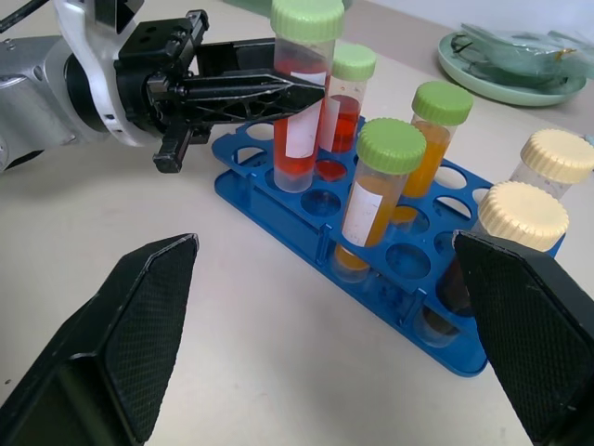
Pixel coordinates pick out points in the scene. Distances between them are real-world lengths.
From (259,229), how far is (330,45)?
0.499 ft

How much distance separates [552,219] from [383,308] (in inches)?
4.77

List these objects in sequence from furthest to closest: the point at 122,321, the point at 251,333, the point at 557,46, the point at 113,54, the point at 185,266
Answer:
the point at 557,46 → the point at 251,333 → the point at 113,54 → the point at 185,266 → the point at 122,321

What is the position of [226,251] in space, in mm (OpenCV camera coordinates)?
(-48, 21, 277)

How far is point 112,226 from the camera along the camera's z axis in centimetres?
28.0

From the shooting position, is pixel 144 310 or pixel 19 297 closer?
pixel 144 310

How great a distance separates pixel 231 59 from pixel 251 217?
0.118 metres

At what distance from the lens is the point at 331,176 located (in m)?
0.279

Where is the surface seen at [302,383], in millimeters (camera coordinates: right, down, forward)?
(7, 95, 218)

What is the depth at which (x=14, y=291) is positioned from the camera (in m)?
0.240

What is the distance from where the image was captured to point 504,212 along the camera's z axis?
0.152 meters

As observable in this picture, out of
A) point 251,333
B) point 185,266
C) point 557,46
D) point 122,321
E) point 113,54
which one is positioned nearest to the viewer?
point 122,321

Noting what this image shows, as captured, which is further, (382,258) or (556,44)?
(556,44)

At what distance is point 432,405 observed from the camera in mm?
215

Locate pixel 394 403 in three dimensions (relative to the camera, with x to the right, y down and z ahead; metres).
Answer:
(0.062, 0.106, 0.213)

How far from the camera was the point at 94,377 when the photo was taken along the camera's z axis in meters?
0.056

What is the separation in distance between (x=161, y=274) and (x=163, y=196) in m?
0.244

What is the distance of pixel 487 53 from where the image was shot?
0.468m

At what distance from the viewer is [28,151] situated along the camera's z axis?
0.724 ft

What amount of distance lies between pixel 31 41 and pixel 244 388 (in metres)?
0.232

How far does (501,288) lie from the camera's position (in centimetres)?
7.9

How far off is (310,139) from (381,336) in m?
0.137

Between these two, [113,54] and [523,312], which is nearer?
[523,312]
